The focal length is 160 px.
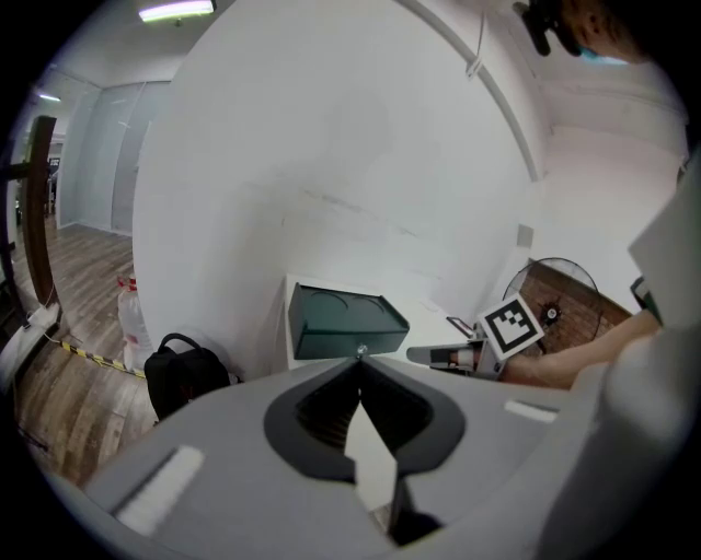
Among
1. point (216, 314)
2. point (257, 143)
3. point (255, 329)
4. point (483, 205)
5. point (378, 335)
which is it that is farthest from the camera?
point (483, 205)

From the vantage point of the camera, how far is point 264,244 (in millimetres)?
479

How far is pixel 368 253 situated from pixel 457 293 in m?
0.758

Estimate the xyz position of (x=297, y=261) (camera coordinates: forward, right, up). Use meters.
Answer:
(0.543, -0.189, 0.062)

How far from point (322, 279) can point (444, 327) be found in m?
0.524

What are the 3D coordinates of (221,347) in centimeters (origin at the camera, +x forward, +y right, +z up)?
(56.4, -55.5, -28.6)

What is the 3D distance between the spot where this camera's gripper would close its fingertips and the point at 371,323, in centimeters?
22.1

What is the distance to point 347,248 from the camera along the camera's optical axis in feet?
1.933

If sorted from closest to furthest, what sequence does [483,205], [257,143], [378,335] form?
[378,335], [257,143], [483,205]

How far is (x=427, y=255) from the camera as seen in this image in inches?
29.33

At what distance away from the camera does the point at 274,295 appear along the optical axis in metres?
0.563

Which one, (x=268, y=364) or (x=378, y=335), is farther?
(x=268, y=364)

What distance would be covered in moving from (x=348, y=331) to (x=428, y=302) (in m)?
0.700

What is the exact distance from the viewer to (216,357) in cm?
44.7

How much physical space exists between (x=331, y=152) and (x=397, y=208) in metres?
0.305

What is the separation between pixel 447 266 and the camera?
834 millimetres

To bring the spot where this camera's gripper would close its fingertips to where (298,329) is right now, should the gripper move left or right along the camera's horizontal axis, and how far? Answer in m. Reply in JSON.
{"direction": "left", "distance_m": 0.098}

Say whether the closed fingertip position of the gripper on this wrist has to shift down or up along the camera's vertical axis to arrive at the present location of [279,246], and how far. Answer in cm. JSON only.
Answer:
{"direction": "up", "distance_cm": 16.1}

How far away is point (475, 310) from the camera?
1239mm

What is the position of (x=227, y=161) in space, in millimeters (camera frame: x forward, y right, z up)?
(336, -351, 333)

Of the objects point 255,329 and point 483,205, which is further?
point 483,205

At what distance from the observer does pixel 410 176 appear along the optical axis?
0.547m

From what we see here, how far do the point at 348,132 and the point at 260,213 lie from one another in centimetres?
37.3

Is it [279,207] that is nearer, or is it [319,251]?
[279,207]

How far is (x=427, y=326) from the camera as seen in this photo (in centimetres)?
57.3

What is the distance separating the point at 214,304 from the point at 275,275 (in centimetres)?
26.0

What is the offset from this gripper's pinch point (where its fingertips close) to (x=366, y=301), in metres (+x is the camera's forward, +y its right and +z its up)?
(0.301, 0.026, 0.000)
